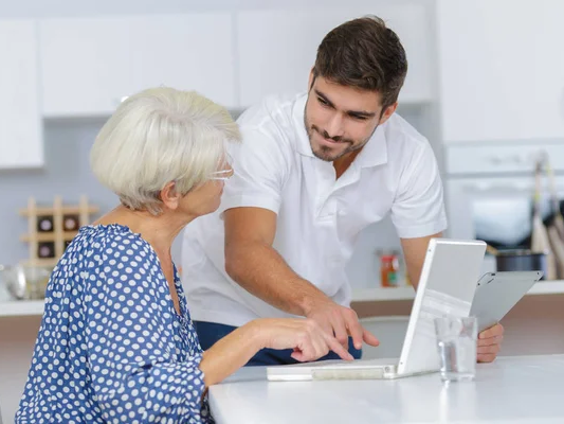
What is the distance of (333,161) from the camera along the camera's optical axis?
2038 millimetres

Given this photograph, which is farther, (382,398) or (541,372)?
(541,372)

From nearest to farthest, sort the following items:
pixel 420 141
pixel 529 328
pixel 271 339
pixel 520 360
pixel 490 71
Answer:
pixel 271 339 → pixel 520 360 → pixel 420 141 → pixel 529 328 → pixel 490 71

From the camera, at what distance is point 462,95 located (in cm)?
363

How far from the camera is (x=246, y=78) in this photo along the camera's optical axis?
147 inches

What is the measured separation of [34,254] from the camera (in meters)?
3.99

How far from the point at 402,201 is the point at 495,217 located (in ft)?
5.18

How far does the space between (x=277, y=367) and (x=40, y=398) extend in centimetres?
35

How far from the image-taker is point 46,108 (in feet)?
12.2

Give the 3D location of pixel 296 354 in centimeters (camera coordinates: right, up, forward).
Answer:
(2, -21, 137)

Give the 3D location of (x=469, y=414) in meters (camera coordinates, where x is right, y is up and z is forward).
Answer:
(0.20, -0.22, 0.98)

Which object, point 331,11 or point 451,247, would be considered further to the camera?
point 331,11

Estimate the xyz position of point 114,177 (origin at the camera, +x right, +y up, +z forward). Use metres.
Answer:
(-0.25, 0.05, 1.40)

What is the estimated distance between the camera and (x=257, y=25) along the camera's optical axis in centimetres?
372

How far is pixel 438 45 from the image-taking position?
3631mm

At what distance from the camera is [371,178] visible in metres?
2.07

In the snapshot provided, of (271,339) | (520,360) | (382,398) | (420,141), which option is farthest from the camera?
(420,141)

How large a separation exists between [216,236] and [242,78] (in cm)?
175

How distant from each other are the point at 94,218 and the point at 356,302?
1.72 m

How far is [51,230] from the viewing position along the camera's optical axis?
4006mm

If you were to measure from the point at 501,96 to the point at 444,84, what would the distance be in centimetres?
23

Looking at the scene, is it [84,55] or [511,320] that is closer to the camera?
[511,320]

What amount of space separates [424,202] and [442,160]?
1573 mm
